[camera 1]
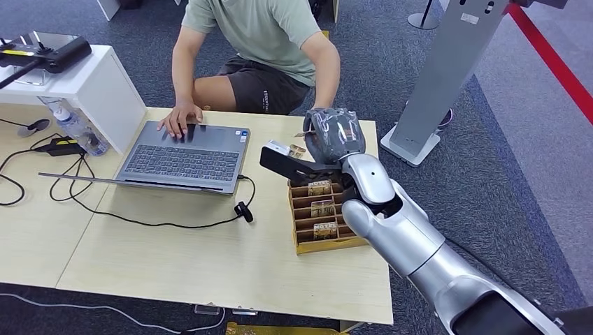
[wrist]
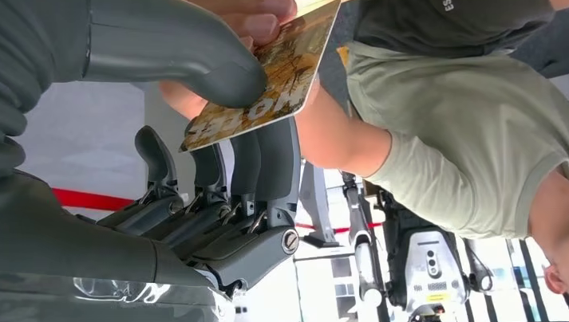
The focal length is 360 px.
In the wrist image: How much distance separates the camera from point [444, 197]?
Estimated at 0.512m.
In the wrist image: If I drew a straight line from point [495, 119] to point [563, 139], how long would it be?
~0.106m
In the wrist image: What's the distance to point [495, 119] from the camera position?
About 0.543m from the camera.
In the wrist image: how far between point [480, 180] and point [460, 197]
Best guess: 0.042m.
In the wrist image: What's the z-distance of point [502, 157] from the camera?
Its depth is about 0.531m.
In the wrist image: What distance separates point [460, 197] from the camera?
About 0.517m from the camera.
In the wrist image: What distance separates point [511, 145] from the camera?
Maybe 0.535m.
